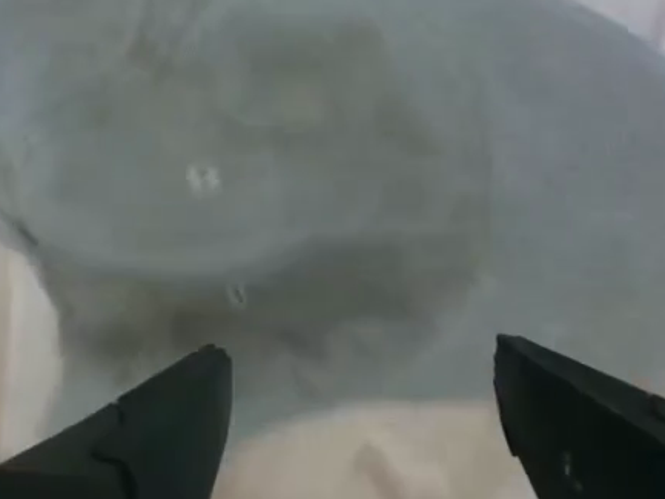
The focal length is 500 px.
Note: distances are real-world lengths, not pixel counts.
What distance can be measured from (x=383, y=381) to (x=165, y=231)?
10.0 cm

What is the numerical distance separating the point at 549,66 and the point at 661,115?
0.04 meters

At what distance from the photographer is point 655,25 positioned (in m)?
0.16

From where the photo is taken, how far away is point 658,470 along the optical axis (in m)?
0.06

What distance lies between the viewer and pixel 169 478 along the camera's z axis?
0.07 m

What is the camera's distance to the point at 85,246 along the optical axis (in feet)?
0.55

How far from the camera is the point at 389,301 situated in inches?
7.25

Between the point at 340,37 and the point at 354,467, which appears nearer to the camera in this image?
the point at 340,37

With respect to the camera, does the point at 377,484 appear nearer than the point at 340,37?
No

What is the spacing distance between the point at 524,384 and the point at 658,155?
0.13 m

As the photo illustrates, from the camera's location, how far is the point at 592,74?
166 millimetres

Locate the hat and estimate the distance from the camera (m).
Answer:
[340, 214], 0.173 m

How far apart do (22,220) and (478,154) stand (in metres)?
0.16

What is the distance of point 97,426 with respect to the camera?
0.07 meters

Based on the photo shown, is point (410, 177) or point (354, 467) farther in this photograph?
point (354, 467)

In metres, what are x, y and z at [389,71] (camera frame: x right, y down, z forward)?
(0.018, -0.057, 0.160)

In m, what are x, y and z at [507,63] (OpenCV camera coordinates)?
(0.056, -0.059, 0.163)

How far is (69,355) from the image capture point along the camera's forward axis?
18.0 cm
